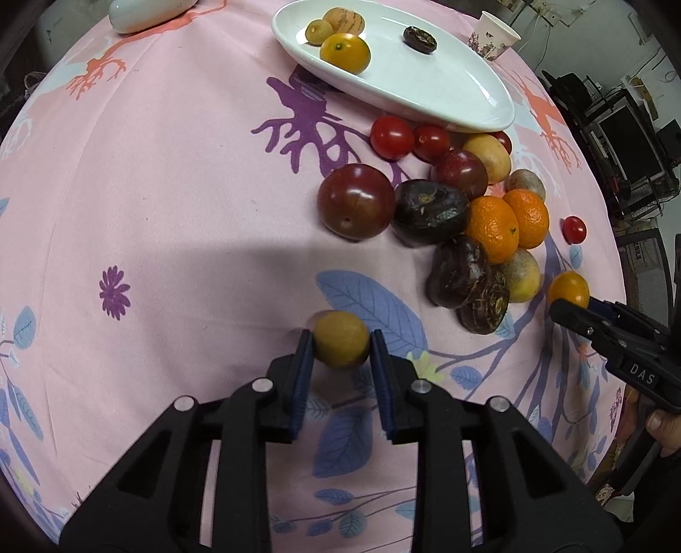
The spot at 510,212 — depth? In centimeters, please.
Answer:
14.1 cm
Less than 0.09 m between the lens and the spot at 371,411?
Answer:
nope
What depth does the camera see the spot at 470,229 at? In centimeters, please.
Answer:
14.2 cm
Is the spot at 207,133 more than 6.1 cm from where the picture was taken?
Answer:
yep
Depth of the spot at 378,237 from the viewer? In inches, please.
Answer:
6.0 in
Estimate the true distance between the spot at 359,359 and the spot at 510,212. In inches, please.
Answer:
5.2 in
